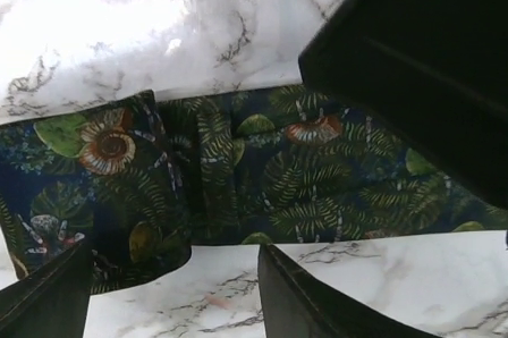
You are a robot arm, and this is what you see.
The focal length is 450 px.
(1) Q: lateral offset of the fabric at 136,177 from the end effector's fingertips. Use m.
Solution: Left by 0.012 m.
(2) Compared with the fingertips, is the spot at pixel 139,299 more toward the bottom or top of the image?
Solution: Bottom.
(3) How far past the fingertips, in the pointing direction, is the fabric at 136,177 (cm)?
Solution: Roughly 2.0 cm.
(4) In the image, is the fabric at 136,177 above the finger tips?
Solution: Yes.
